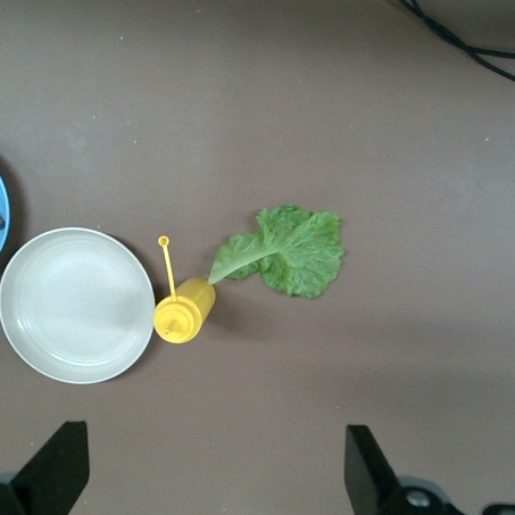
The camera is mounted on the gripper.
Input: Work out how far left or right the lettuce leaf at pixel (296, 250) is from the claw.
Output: right: 7.1 centimeters
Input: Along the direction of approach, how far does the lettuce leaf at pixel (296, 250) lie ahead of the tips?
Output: 38.2 centimeters
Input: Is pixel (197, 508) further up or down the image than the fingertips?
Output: down
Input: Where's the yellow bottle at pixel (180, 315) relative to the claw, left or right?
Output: left
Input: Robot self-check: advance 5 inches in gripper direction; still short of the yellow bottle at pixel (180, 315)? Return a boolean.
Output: true
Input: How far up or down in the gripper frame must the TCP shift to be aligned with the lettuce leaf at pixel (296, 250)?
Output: up: 4.5 centimeters
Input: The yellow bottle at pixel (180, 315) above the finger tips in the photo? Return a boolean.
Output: true
